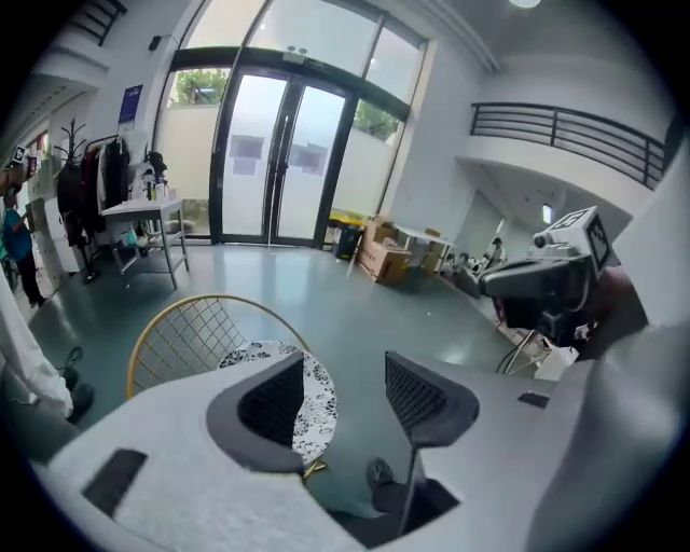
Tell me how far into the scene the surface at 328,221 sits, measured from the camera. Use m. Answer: 2.43 m
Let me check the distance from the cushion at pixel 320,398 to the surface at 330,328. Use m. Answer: 0.86 m
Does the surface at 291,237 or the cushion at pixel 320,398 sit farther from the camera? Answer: the surface at 291,237
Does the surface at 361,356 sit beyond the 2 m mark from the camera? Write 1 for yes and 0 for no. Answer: 0
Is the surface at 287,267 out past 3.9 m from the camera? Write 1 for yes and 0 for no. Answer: 0
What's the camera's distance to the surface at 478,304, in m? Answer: 2.59 m
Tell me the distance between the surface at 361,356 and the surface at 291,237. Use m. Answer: 1.99 m
